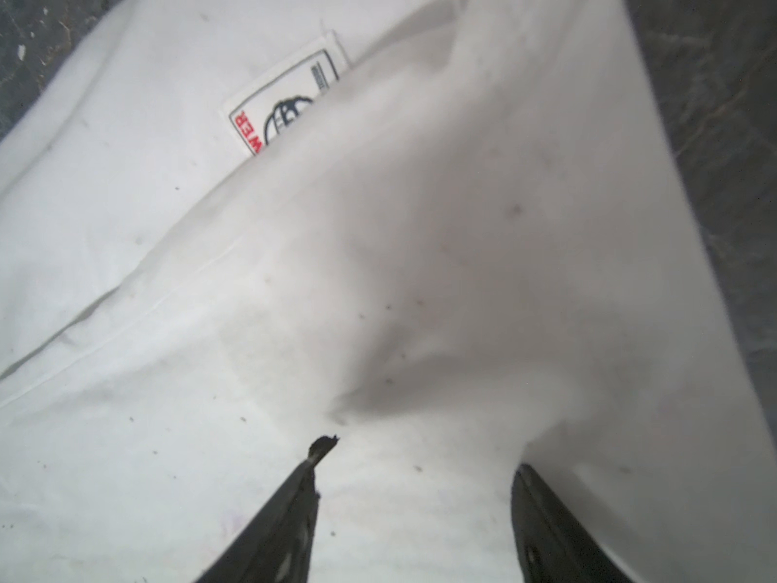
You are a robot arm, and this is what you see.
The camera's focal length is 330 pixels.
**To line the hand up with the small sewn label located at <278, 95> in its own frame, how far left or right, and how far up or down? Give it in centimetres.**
left: 3.8 cm, up: 9.2 cm

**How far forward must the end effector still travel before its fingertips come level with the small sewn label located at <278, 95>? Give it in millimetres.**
44 mm

